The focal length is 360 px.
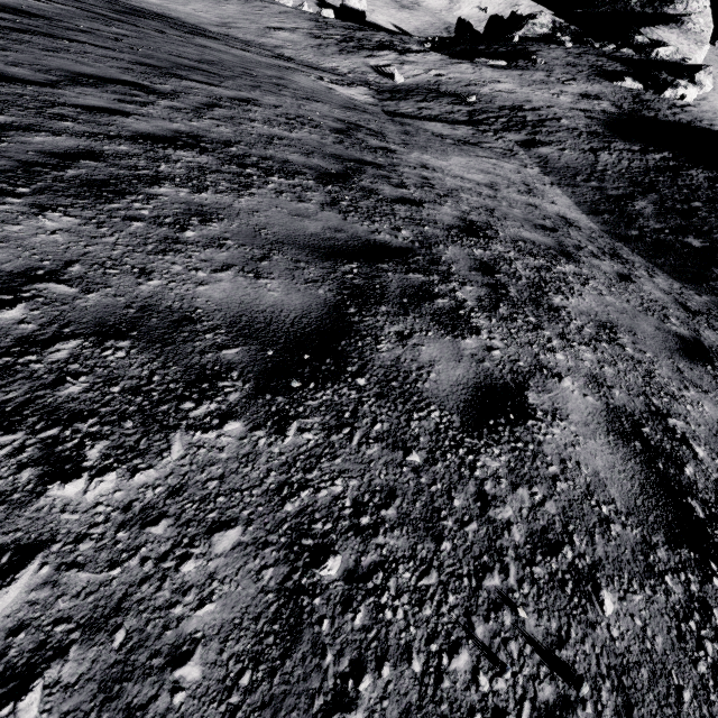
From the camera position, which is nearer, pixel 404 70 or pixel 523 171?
pixel 523 171

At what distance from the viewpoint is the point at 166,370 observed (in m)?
1.66

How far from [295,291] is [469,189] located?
7103 millimetres

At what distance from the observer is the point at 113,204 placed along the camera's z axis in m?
2.73

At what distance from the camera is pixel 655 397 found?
2.90 meters

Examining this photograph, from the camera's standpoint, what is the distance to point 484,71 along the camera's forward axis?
26.4 m

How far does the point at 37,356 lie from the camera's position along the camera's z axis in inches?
60.2

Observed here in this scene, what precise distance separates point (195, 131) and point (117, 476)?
5362mm

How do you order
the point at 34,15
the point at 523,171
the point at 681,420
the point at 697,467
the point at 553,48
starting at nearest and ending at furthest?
the point at 697,467, the point at 681,420, the point at 34,15, the point at 523,171, the point at 553,48

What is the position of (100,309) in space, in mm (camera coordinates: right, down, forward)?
(-1332, -257, 1850)

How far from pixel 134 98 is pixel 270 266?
16.5 ft

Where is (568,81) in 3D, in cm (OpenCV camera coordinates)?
(1725, -2289, 2959)

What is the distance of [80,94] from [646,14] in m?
73.2

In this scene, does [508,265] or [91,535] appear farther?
[508,265]

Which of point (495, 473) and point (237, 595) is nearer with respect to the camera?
point (237, 595)

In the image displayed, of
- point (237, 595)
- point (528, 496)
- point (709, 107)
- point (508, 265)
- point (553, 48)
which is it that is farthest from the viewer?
point (553, 48)

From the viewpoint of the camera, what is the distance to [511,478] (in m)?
1.74

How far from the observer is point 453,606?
1.22 meters

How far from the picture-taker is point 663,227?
37.0 feet

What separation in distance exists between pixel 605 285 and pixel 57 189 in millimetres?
6466

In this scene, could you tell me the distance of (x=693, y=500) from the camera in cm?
201

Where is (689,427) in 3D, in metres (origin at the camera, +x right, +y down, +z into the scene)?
(2.47, 0.52, 2.68)

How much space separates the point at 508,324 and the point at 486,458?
5.32 ft
